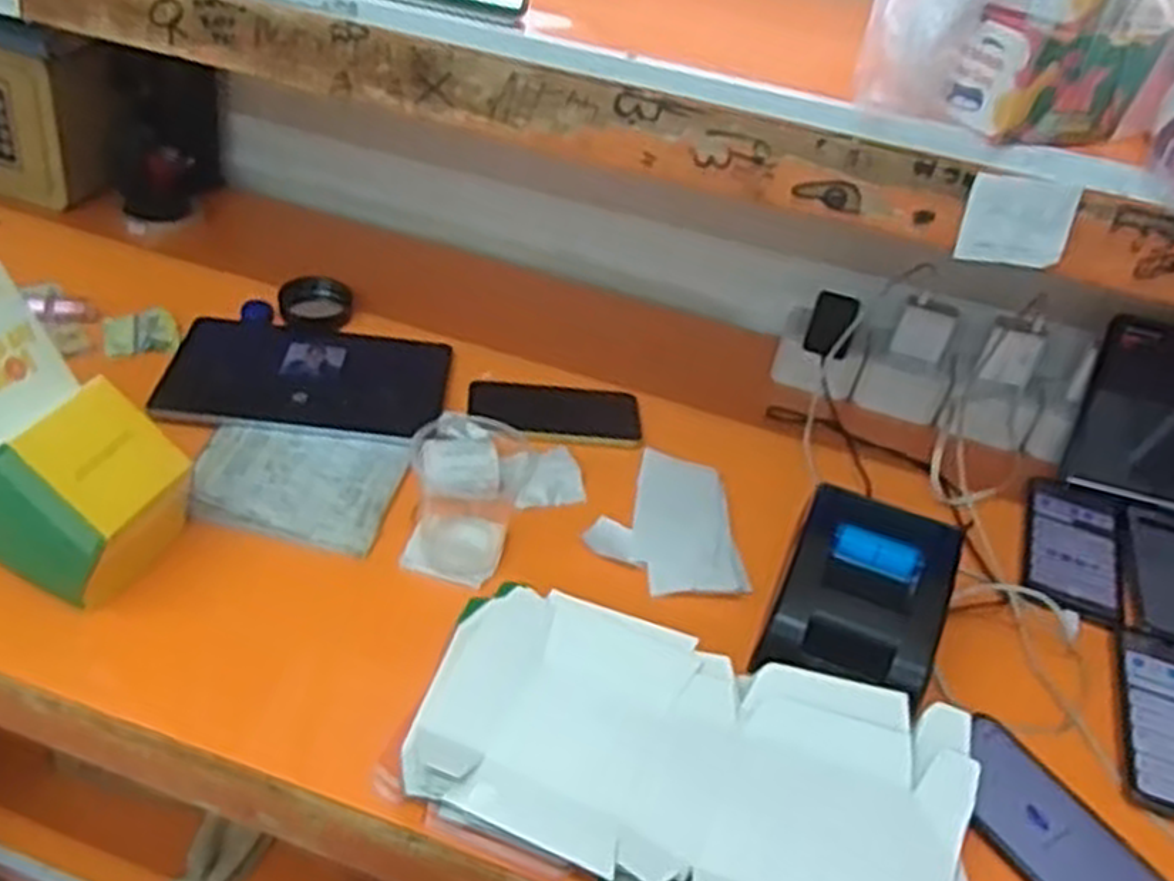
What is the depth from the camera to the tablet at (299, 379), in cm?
95.6
